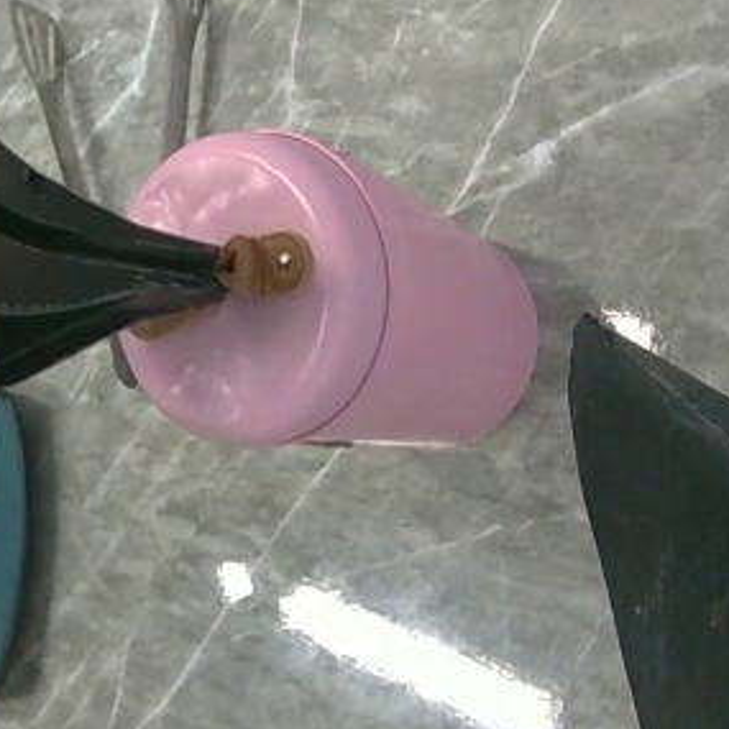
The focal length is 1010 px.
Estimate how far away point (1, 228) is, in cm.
26.2
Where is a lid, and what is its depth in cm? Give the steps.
Position in the image: (259, 372)
Endpoints: (250, 444), (263, 135)
Size in the image = √((263 - 250)² + (444 - 135)²) = 309 px
Physical size ≈ 10.2 cm
Depth = focal length · physical size / size in the image = 1010 · 10.2 / 309 = 33.3 cm
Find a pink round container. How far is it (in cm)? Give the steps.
Position in the image: (402, 346)
Endpoints: (331, 149), (331, 441)
Size in the image = 441 - 149 = 292 px
Physical size ≈ 9.8 cm
Depth = focal length · physical size / size in the image = 1010 · 9.8 / 292 = 33.9 cm
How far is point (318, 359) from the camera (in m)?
0.316
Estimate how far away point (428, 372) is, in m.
0.360
